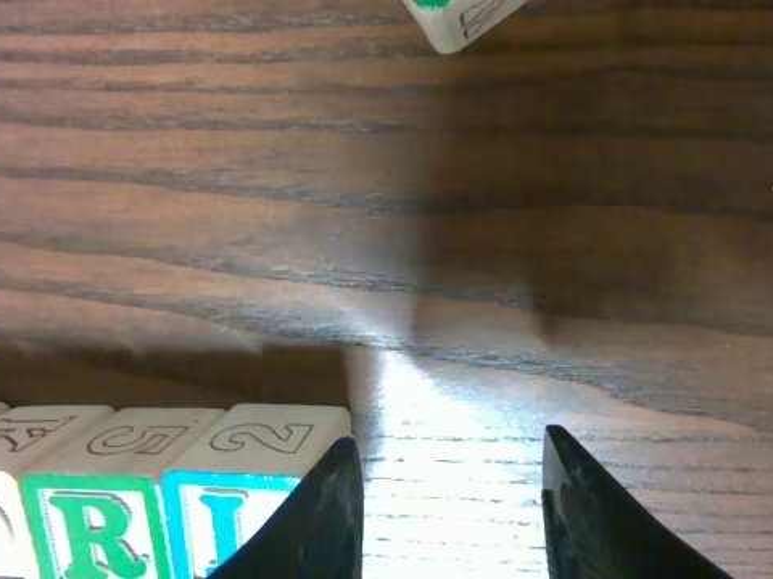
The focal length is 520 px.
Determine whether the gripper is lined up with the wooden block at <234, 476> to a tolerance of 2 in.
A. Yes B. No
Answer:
A
